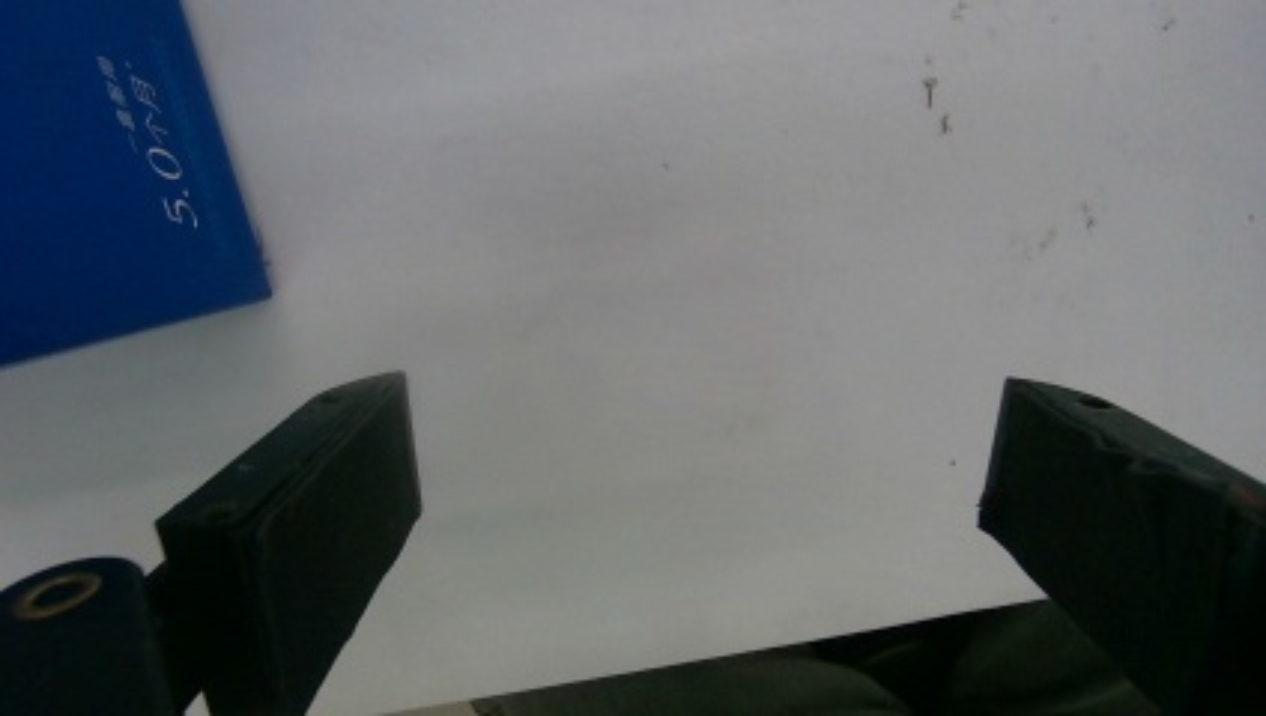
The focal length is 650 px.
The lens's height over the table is 18 centimetres.
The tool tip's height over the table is 7 centimetres.
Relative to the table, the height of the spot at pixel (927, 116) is 0 centimetres.
